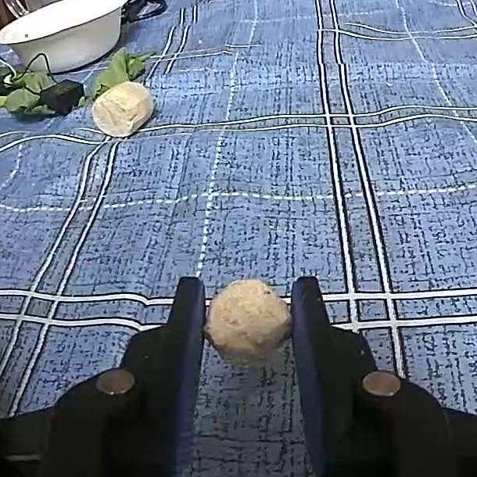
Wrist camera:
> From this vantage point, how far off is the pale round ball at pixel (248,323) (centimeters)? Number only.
10.9
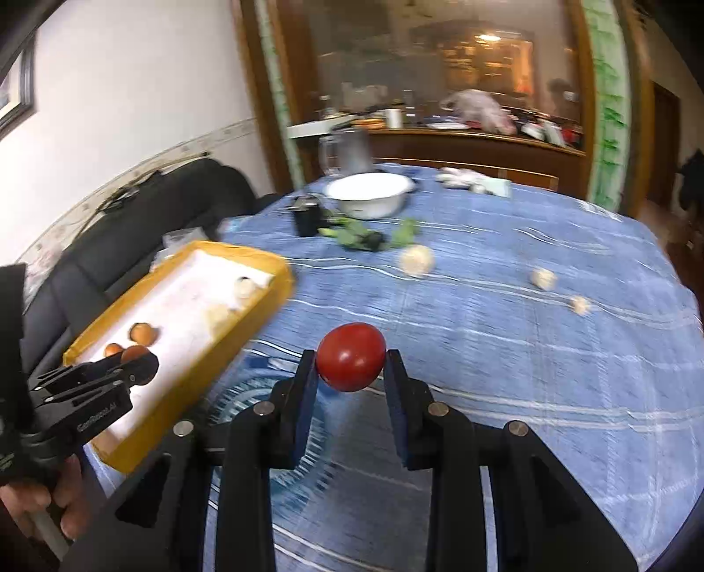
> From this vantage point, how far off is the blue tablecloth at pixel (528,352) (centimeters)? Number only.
21.9
